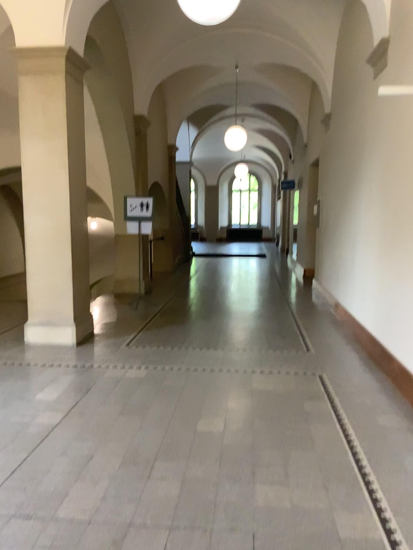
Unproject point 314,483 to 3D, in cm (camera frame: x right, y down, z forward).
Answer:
(64, 127, 270)

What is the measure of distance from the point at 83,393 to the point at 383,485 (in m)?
2.54

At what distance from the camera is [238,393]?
4.12 meters

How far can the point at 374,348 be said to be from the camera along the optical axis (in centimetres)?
463

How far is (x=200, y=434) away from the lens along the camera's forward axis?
332 centimetres

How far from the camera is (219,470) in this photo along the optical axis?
9.28 ft

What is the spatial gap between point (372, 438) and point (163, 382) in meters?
1.94

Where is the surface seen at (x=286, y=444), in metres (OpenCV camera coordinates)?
(0.56, 1.22, 3.18)

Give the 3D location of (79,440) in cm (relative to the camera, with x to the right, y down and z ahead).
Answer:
(-88, 120, 320)

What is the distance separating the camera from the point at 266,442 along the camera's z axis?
3203 mm

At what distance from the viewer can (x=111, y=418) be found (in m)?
3.55

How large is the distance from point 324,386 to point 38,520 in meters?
2.78

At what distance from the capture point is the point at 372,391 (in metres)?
4.15

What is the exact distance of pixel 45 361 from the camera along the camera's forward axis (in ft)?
16.1

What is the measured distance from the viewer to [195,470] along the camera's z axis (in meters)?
2.83
